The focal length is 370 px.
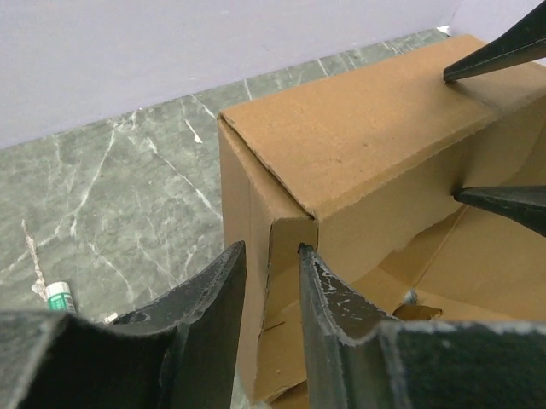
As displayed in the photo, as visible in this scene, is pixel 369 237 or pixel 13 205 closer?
pixel 369 237

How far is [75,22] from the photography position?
41.4 centimetres

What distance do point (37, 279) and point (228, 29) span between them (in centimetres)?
39.4

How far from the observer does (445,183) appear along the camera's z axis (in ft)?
0.597

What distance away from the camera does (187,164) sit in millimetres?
477

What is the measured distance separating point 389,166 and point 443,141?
0.033 meters

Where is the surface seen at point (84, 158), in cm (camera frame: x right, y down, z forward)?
(-23.3, -5.8, 46.5)

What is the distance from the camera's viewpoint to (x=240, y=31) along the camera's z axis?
1.752 feet

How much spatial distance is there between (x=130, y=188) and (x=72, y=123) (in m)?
0.136

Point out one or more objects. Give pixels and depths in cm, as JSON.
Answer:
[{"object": "small white-and-green cylinder", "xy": [59, 296], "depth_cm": 34.6}]

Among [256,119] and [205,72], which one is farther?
[205,72]

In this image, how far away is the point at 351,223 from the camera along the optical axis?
14.7 cm

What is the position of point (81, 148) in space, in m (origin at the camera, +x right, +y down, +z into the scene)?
(-0.242, -0.071, 0.473)

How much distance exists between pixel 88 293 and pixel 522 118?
0.385 metres

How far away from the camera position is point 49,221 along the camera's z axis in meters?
0.408

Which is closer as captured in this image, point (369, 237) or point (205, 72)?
point (369, 237)

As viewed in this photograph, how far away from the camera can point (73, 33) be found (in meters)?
0.421

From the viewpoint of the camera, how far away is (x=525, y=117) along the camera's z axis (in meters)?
0.194
